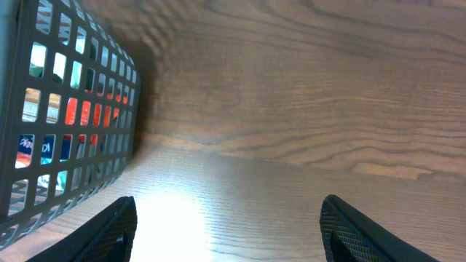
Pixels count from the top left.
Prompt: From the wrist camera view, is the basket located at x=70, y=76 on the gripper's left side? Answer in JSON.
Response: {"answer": true}

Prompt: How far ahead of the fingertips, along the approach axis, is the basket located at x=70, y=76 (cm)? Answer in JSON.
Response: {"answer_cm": 14.3}

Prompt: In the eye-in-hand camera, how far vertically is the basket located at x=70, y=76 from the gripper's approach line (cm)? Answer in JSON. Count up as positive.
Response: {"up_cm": 2.7}

